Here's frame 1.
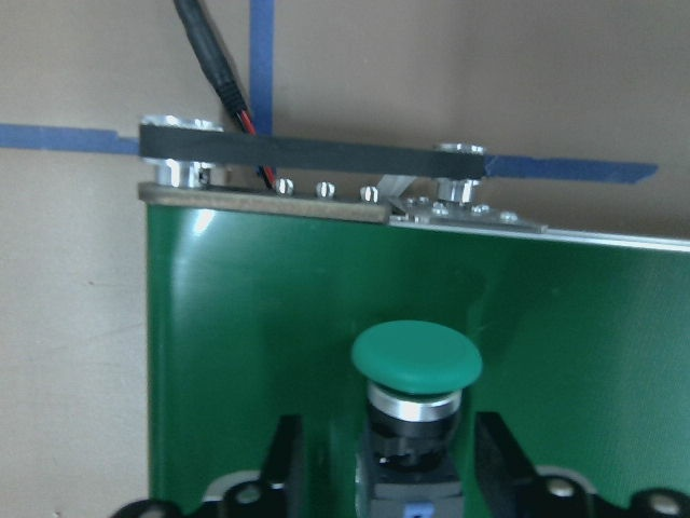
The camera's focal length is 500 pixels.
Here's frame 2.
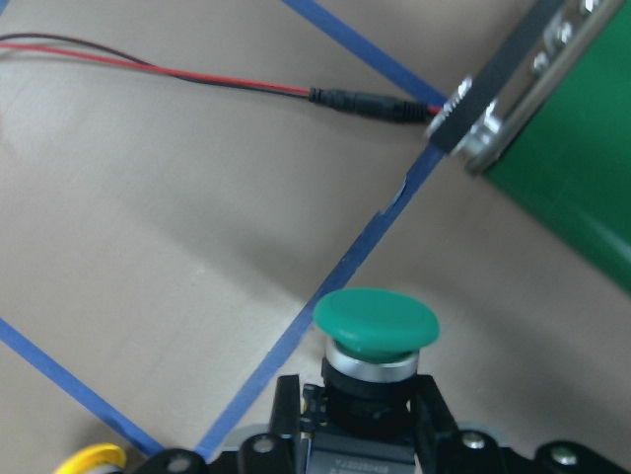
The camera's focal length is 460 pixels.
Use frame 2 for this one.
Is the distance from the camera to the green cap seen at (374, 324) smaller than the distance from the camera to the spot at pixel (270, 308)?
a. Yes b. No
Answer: a
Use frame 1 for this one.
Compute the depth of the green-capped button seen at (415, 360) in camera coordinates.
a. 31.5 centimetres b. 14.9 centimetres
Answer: b
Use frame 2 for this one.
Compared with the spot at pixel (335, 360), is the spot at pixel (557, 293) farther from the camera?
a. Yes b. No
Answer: a
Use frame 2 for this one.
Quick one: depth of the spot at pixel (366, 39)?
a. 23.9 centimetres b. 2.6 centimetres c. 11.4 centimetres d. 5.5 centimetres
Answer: a
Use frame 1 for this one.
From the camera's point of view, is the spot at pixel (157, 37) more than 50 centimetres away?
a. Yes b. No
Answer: b
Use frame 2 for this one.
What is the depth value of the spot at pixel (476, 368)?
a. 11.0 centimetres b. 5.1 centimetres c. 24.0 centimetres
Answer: c
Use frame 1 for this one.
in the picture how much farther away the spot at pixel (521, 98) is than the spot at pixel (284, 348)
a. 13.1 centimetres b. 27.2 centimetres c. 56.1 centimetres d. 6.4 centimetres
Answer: d
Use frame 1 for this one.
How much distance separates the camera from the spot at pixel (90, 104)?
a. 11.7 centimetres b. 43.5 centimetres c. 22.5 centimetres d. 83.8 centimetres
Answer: c
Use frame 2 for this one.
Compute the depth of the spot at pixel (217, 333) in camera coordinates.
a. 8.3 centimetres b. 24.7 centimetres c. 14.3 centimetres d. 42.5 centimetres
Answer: b
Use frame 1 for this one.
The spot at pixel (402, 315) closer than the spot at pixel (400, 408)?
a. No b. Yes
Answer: a
